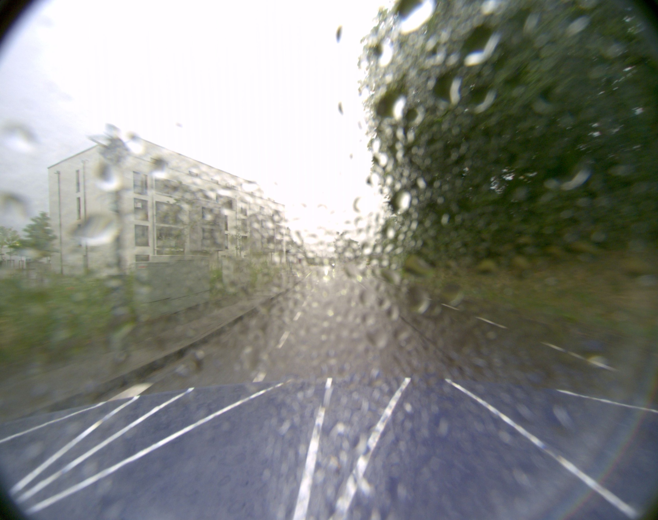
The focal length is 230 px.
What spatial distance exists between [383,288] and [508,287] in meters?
5.99

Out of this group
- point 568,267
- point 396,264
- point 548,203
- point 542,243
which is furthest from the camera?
point 396,264

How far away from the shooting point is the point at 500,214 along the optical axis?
31.7 feet

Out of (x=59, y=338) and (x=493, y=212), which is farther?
(x=493, y=212)

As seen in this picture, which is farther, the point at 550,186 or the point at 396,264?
the point at 396,264

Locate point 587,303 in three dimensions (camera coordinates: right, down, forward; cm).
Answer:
(636, 100, 571)

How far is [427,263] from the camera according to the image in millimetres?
17064

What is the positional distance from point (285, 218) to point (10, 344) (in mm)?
47707

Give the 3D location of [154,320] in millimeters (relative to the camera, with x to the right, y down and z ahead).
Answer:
(-4323, 1422, 5668)

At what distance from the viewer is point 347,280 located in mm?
18807

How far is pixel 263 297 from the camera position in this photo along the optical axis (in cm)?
1020

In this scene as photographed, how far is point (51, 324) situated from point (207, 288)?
3.98 meters

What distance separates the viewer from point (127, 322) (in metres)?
5.19

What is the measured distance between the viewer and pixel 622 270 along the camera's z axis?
6.10 m

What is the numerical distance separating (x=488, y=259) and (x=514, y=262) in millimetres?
1575

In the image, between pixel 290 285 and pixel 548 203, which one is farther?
pixel 290 285

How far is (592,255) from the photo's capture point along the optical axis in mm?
7368

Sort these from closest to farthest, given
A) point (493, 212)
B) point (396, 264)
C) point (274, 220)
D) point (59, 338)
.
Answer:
1. point (59, 338)
2. point (493, 212)
3. point (396, 264)
4. point (274, 220)

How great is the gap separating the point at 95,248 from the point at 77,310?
26685mm

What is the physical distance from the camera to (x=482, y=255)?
1189 centimetres

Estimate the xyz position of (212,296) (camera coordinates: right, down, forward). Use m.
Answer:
(-4.29, 1.22, 8.45)

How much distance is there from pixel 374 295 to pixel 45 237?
16.3 m

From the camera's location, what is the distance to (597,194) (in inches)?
341
